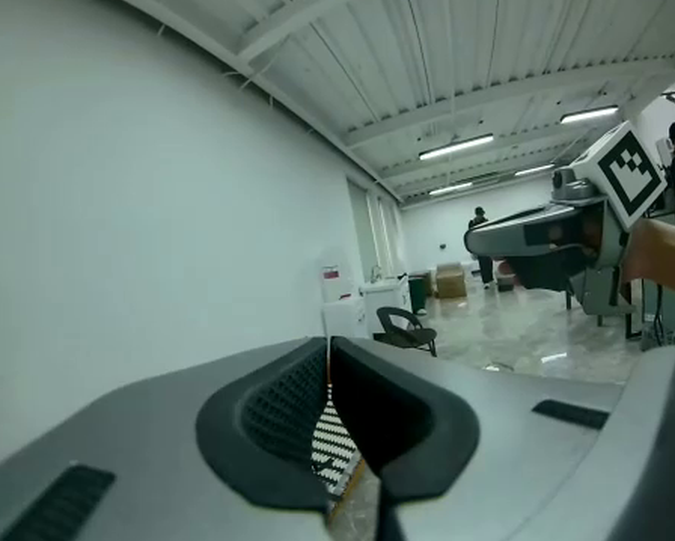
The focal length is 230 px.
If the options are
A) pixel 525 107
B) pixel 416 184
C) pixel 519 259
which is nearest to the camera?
pixel 519 259

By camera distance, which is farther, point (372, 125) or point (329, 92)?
point (372, 125)

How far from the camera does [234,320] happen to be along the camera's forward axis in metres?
1.35

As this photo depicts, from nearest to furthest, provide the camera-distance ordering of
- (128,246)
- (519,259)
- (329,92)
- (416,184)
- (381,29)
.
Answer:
(519,259) → (128,246) → (381,29) → (329,92) → (416,184)

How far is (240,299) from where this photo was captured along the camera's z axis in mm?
1408

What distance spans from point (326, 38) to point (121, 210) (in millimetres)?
1995

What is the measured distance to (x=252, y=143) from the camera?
1.62m

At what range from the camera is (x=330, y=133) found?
2.54 metres

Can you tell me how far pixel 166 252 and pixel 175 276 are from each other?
13.3cm

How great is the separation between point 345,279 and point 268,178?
3.760 feet

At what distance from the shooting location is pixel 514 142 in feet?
11.36

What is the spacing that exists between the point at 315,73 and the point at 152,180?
1843 millimetres

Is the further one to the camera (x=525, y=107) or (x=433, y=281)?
(x=433, y=281)

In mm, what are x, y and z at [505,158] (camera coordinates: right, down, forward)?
(3963, -2420, 4228)

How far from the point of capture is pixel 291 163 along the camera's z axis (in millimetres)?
2094

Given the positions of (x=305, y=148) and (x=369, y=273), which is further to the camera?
(x=369, y=273)

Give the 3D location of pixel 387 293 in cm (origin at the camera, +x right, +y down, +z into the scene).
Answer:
(70.4, 32.4, 320.5)

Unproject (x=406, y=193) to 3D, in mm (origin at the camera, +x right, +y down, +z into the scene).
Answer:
(1536, -1666, 4743)

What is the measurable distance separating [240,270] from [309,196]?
4.058 ft

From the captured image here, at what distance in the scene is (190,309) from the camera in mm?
1096

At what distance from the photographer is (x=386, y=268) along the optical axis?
436.7 centimetres

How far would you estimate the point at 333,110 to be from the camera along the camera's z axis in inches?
94.15

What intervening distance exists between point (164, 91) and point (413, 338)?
2.67 m
